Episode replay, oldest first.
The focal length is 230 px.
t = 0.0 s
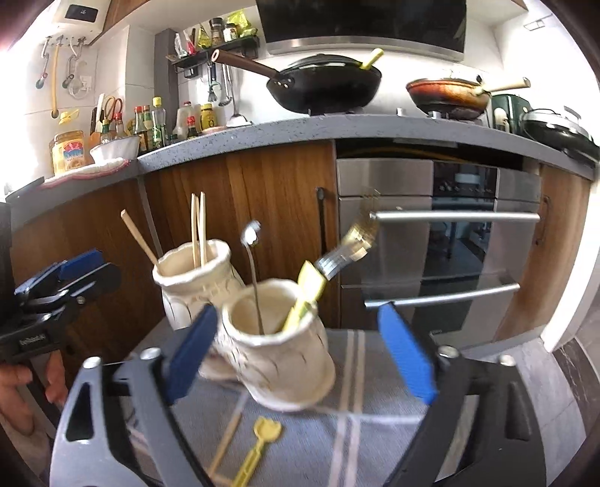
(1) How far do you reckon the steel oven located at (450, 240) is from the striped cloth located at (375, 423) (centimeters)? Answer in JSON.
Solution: {"answer_cm": 43.6}
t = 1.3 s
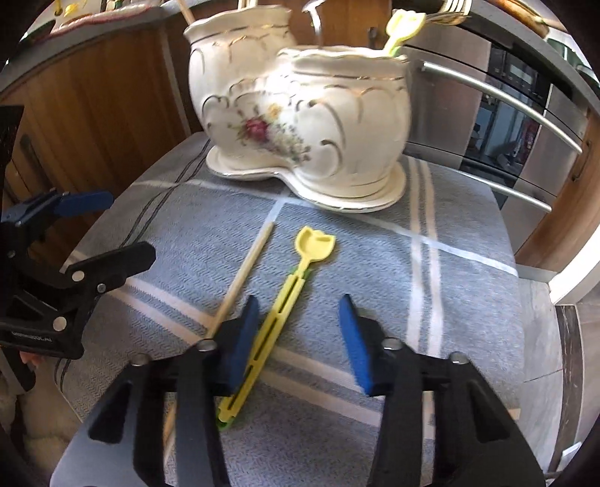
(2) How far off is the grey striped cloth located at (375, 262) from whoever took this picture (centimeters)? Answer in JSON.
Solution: {"answer_cm": 14.8}
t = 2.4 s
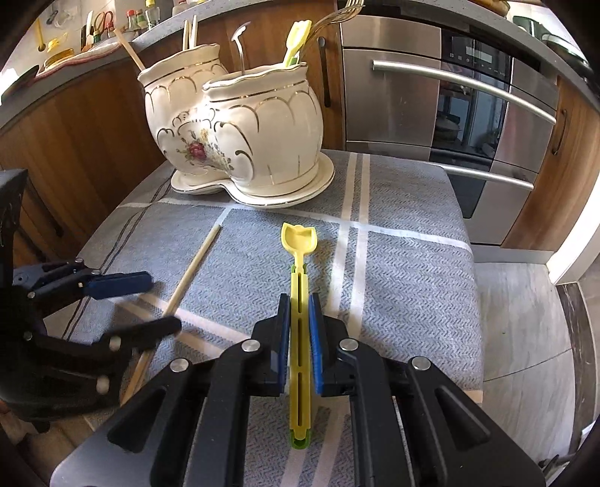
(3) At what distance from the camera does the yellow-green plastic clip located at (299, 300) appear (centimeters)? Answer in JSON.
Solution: {"answer_cm": 12.6}
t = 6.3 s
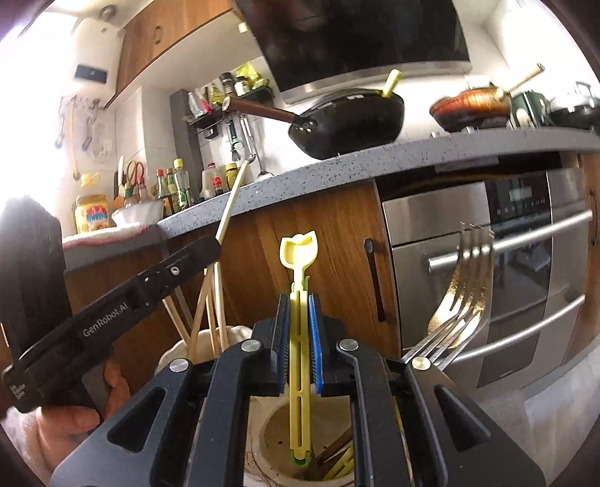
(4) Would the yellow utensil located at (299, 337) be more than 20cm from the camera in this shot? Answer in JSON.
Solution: {"answer": false}
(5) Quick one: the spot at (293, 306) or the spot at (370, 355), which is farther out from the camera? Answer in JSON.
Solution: {"answer": "spot at (293, 306)"}
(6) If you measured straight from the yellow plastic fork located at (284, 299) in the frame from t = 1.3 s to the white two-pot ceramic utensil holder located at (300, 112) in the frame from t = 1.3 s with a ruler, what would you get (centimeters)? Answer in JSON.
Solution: {"answer_cm": 10.6}
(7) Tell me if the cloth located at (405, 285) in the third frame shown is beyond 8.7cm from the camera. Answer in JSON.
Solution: {"answer": true}
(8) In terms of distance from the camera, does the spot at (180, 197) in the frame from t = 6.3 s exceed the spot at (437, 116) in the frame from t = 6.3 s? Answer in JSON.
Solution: {"answer": true}
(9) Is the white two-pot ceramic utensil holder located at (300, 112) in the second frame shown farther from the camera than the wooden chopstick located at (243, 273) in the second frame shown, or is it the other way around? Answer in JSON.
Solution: {"answer": "wooden chopstick"}
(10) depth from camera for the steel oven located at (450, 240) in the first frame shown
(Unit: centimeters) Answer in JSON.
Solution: {"answer_cm": 44.8}
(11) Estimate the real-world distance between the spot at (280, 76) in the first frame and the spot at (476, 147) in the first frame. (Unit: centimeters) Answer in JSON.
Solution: {"answer_cm": 52.3}
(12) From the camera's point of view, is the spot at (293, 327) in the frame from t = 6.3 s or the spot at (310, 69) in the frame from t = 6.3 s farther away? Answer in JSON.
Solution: {"answer": "spot at (310, 69) in the frame from t = 6.3 s"}
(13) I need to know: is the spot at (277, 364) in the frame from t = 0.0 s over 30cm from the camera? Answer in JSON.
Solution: {"answer": false}
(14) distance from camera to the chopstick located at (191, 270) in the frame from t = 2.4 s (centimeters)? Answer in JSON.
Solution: {"answer_cm": 16.9}
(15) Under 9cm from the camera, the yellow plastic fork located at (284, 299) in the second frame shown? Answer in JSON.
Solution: {"answer": false}
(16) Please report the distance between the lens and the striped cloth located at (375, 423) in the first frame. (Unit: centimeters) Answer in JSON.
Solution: {"answer_cm": 17.0}
